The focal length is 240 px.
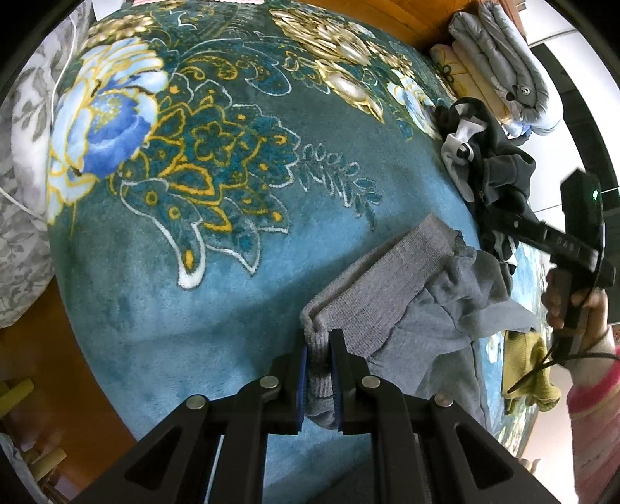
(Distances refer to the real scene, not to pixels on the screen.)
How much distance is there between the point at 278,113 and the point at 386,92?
0.802 ft

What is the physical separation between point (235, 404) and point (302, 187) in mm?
161

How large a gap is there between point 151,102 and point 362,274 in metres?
0.220

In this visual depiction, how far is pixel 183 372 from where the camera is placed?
0.387ft

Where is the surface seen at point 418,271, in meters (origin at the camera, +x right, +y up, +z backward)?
(0.085, 0.001, -0.182)

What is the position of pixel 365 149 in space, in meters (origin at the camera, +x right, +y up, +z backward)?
(0.057, 0.136, -0.233)

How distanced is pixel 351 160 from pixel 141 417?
0.274 meters

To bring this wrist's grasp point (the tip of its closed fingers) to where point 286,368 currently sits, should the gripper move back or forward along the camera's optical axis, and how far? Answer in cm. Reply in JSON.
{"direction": "back", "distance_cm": 4.4}

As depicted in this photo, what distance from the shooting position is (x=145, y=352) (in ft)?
0.356

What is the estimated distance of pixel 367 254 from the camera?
0.598 ft

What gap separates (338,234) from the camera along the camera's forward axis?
0.191 meters

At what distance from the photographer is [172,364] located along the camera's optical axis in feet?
0.379

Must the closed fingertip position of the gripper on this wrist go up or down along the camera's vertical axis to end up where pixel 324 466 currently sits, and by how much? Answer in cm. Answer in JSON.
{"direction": "down", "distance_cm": 12.5}

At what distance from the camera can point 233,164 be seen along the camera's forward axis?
15.2 cm

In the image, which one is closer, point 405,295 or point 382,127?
point 405,295

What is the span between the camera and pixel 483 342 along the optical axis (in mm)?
318

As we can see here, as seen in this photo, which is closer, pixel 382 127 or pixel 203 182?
pixel 203 182

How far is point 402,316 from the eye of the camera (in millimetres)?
170

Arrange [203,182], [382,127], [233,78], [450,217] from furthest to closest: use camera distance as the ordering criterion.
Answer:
[450,217] > [382,127] > [233,78] > [203,182]

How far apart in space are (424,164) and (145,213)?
34.2cm

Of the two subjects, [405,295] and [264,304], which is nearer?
[264,304]

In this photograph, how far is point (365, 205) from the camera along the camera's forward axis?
214 mm

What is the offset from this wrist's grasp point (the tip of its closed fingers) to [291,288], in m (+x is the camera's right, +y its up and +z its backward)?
(-0.015, 0.024, -0.032)

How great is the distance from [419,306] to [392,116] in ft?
0.945

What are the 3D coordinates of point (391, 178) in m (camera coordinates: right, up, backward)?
(0.087, 0.106, -0.244)

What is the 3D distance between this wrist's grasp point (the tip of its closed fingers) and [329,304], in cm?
2.5

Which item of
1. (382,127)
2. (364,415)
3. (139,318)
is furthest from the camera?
(382,127)
